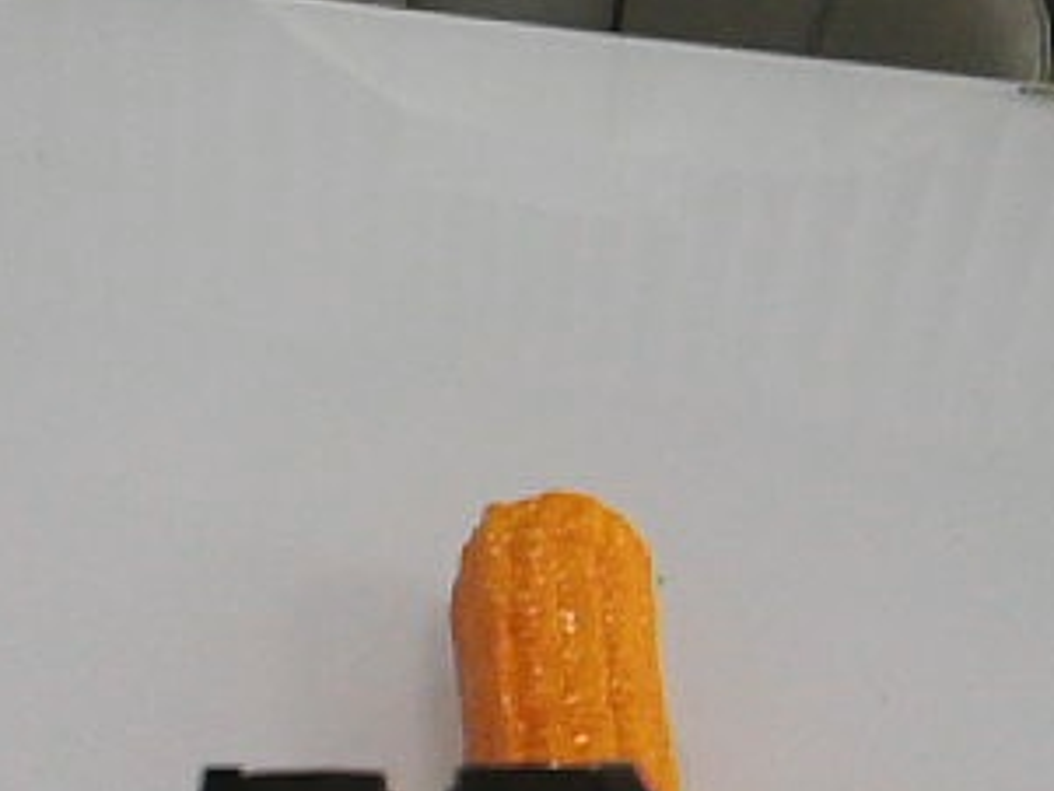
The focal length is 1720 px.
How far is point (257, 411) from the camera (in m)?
0.512
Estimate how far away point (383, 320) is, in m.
0.574
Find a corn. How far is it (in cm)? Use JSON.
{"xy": [558, 656], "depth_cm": 35.4}
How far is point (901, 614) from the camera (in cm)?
44.8
